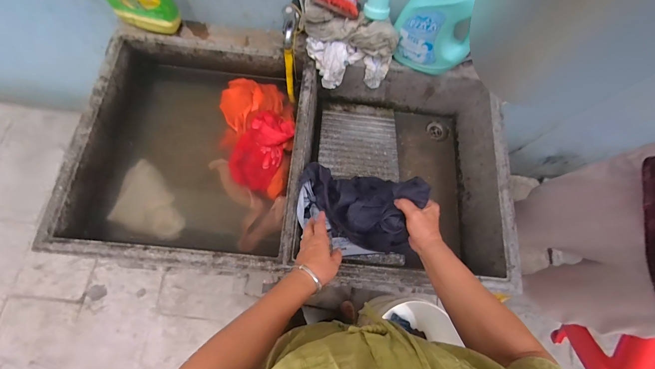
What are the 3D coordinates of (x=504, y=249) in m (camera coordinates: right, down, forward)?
(0.380, 0.140, 0.614)

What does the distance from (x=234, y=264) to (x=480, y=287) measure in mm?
437

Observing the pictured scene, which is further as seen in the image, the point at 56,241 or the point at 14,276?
the point at 14,276

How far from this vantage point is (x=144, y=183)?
0.72 meters

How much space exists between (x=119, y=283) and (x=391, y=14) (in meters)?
1.44

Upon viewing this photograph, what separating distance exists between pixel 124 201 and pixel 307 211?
457mm

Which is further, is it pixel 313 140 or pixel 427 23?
pixel 313 140

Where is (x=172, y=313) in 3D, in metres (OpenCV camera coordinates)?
(-0.655, 0.547, 1.215)

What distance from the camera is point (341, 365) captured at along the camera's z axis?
23.4 centimetres

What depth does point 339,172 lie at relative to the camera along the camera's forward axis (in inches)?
29.15

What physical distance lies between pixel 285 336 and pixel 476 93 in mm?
777

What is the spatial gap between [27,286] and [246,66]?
53.32 inches

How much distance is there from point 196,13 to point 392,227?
720 mm

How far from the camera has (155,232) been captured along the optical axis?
0.69 metres

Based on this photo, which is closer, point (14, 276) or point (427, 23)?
point (427, 23)

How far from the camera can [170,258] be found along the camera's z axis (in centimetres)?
56.6

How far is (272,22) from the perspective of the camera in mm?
756

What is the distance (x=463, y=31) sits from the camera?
0.65m

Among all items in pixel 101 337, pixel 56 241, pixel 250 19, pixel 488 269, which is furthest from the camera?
pixel 101 337

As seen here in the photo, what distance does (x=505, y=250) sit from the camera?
2.010ft

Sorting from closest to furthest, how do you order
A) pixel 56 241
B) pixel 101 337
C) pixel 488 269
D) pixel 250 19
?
pixel 56 241, pixel 488 269, pixel 250 19, pixel 101 337

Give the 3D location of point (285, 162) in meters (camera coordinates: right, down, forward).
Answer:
(-0.107, -0.057, 0.730)

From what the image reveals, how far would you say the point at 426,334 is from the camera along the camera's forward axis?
118.8 cm
